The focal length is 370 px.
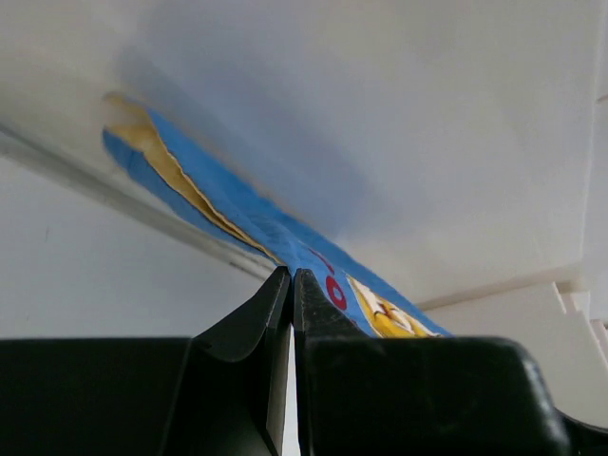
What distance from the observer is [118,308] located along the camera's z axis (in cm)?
44.6

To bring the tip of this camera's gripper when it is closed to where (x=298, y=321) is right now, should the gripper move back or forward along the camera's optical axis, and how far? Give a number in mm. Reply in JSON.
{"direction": "back", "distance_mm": 60}

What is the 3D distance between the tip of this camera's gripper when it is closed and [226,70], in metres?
0.278

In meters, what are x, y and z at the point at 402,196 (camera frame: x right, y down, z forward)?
(0.142, -0.055, 0.551)

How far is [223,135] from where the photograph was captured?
1.413ft

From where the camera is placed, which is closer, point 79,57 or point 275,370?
point 275,370

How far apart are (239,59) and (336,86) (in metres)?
0.099

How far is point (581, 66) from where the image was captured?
0.367 metres

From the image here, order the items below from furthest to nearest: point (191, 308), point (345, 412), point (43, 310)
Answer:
point (191, 308)
point (43, 310)
point (345, 412)

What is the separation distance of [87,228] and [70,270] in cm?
5.6

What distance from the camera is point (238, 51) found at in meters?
0.338

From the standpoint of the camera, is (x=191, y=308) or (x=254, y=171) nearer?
(x=254, y=171)

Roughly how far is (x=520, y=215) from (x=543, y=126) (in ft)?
0.699

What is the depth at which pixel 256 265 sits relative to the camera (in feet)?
2.298

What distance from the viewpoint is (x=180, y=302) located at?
528 millimetres

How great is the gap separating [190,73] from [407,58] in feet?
0.681

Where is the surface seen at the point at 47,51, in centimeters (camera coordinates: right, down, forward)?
(-23.4, -16.4, 33.2)

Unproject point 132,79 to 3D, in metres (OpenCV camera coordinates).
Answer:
(-0.170, -0.151, 0.360)

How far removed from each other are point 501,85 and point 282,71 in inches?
8.95

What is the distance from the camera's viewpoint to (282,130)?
42.6cm

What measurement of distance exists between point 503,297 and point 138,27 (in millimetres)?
927

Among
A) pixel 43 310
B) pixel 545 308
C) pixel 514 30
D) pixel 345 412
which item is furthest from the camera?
pixel 545 308

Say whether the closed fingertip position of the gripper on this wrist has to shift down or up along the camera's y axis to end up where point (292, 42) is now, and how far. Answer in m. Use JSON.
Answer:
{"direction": "up", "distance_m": 0.188}

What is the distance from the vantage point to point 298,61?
348mm

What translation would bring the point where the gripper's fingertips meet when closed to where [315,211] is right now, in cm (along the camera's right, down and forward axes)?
(2.0, -5.1, 43.1)

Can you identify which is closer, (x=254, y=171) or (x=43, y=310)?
(x=43, y=310)

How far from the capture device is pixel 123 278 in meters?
0.463
